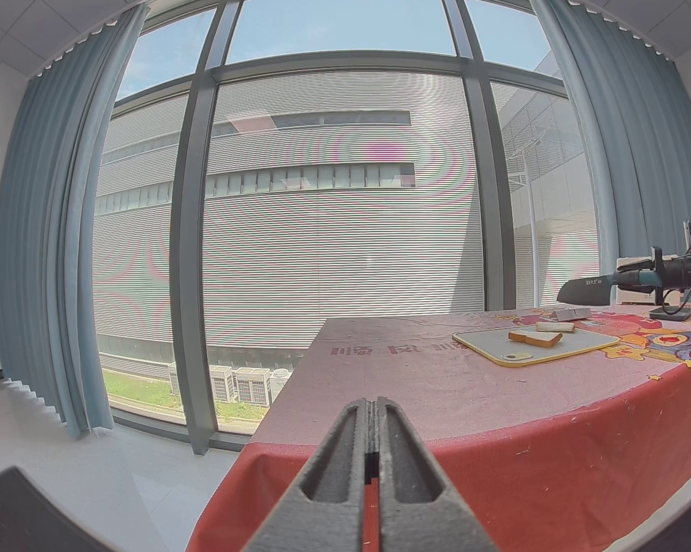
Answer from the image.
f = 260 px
(1) depth from camera for pixel [344, 74]
(1) 6.4 feet
(2) 4.0 feet
Solution: (2) 4.0 feet
(2) depth from camera for pixel [189, 399]
(1) 3.7 feet
(2) 5.6 feet
(3) 12.9 feet
(4) 8.5 feet
Solution: (1) 3.7 feet
(3) depth from camera for pixel [372, 326]
(1) 4.3 feet
(2) 9.0 feet
(3) 1.0 feet
(4) 2.0 feet
Solution: (4) 2.0 feet
(4) depth from camera for pixel [223, 420]
(1) 2.5 feet
(2) 4.3 feet
Solution: (2) 4.3 feet
(5) depth from camera for pixel [319, 160]
(1) 2.8 feet
(2) 5.9 feet
(3) 4.0 feet
(4) 8.6 feet
Solution: (3) 4.0 feet
(6) depth from camera for pixel [474, 482]
(1) 1.0 feet
(2) 0.5 feet
Solution: (2) 0.5 feet
(7) From this vantage point, how far off is pixel [226, 415]?
(1) 2.4 feet
(2) 4.3 feet
Solution: (2) 4.3 feet
(8) Quick check: how far is pixel [474, 482] from pixel [344, 74]?
(1) 5.5 feet
(2) 3.2 feet
Solution: (1) 5.5 feet
